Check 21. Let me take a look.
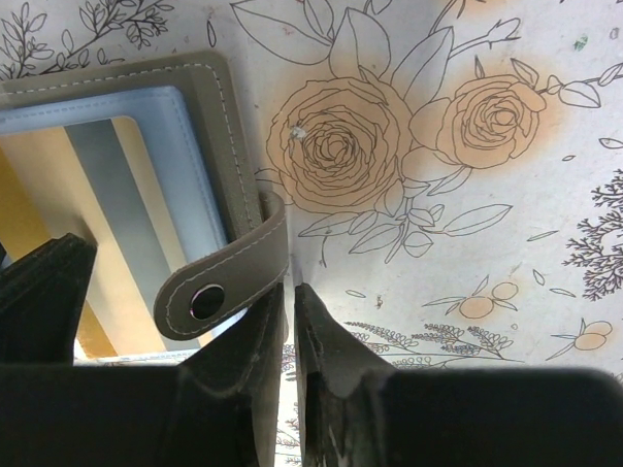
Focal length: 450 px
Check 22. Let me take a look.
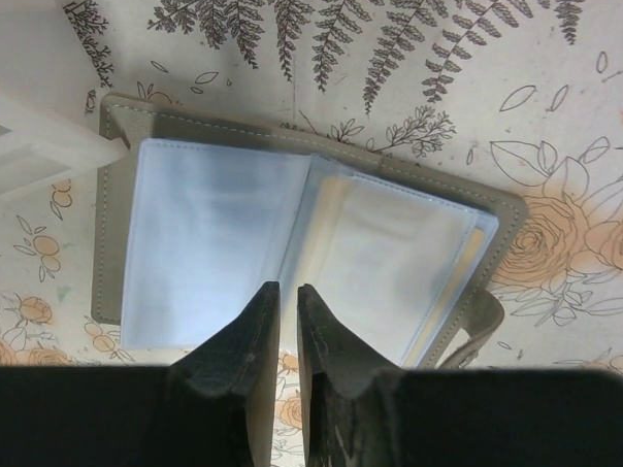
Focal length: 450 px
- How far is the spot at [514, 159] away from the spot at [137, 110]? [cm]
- about 14.2 cm
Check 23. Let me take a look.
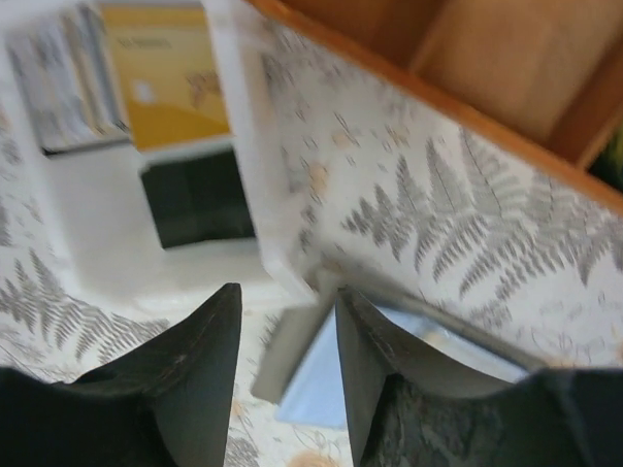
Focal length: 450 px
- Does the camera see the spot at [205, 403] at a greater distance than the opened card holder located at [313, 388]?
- no
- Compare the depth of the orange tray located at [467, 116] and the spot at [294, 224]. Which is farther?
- the spot at [294, 224]
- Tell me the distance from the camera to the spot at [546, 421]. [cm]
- about 3.4 cm
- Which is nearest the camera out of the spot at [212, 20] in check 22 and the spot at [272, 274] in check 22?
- the spot at [212, 20] in check 22
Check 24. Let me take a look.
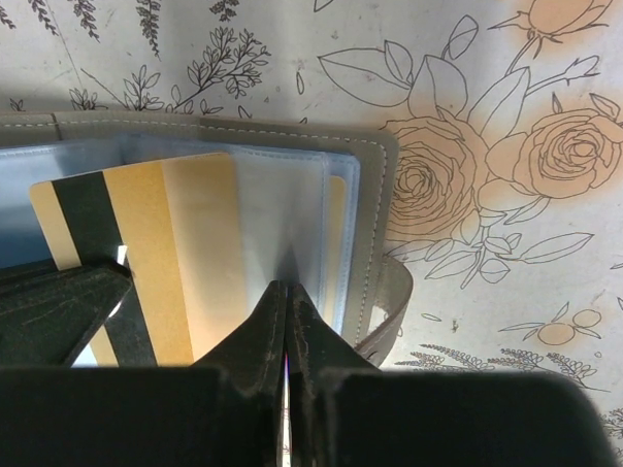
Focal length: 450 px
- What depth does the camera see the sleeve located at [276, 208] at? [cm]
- about 13.5 cm
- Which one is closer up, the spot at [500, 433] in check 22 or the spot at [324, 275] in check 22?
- the spot at [500, 433] in check 22
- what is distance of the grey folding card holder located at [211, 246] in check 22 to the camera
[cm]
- about 17.1 cm
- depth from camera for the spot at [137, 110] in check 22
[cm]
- about 16.8 cm
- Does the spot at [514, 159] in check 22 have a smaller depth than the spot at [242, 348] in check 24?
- no
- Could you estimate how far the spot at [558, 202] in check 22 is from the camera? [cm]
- about 17.1 cm
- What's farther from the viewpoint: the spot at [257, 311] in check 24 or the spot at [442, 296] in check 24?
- the spot at [442, 296] in check 24
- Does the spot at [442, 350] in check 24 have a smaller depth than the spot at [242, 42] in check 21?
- no
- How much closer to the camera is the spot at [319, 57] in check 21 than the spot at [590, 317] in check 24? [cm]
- 4.1 cm
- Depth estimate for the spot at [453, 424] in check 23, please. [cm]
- about 4.7 cm
